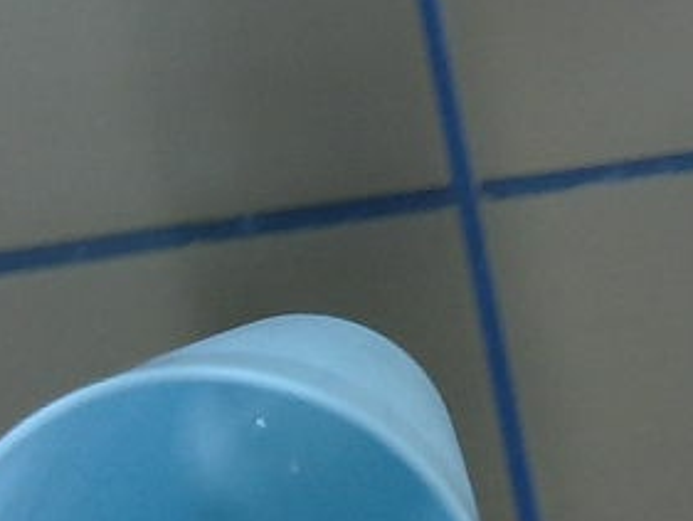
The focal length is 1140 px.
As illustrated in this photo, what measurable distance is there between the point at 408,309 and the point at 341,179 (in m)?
0.067

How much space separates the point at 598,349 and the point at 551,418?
41mm

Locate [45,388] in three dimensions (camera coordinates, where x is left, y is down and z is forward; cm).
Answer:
(12.0, 5.1, 46.7)

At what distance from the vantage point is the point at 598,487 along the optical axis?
510 millimetres

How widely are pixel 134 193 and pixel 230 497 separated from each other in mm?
295

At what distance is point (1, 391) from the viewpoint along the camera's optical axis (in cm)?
46.4

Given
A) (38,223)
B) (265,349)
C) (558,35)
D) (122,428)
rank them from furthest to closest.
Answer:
(558,35) > (38,223) > (122,428) > (265,349)

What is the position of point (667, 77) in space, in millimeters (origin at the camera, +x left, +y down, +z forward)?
(-164, -93, 574)

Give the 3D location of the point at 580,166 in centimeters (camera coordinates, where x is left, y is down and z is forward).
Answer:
(-11.3, -4.5, 54.6)

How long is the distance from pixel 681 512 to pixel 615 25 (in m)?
0.242

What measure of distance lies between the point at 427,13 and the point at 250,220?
0.139 m

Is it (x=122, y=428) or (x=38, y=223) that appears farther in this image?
(x=38, y=223)

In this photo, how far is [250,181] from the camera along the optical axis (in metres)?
0.510

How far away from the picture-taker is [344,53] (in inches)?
21.09

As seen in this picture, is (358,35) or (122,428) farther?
(358,35)

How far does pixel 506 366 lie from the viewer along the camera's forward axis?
51.3 centimetres

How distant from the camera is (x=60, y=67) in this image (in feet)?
1.652

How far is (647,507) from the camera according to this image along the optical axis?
1.682 feet

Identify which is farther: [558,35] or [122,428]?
[558,35]

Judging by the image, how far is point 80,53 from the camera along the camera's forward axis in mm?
507

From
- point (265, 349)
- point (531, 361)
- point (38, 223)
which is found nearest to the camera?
point (265, 349)

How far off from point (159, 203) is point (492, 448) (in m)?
0.179

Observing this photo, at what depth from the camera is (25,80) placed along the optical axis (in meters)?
0.499
